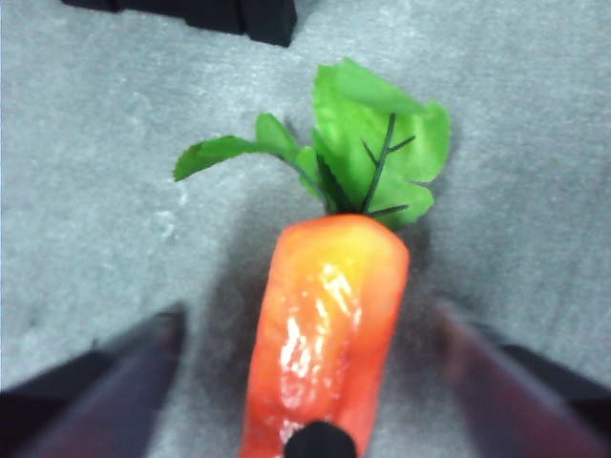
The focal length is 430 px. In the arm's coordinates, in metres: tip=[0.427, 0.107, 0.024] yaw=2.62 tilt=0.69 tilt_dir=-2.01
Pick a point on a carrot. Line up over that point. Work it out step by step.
Carrot: pixel (325, 316)
Where the gripper would land: (312, 310)
Gap right in the picture ≈ 0.004 m
Gap up in the picture ≈ -0.005 m
Picture right, in the arm's axes = (cos(yaw), sin(yaw)) = (cos(2.62), sin(2.62)) = (-0.867, 0.498)
Picture up, in the arm's axes = (-sin(yaw), cos(yaw)) = (-0.498, -0.867)
Move = gap right * picture right + gap up * picture up = 0.004 * (-0.867, 0.498) + (-0.005) * (-0.498, -0.867) = (-0.001, 0.006) m
Target = tip + move = (0.427, 0.107) + (-0.001, 0.006) = (0.426, 0.113) m
Distance to move = sqrt((-0.001)^2 + 0.006^2) = 0.006 m
Lined up before moving (within 0.02 m)? 0.006 < 0.02, so yes
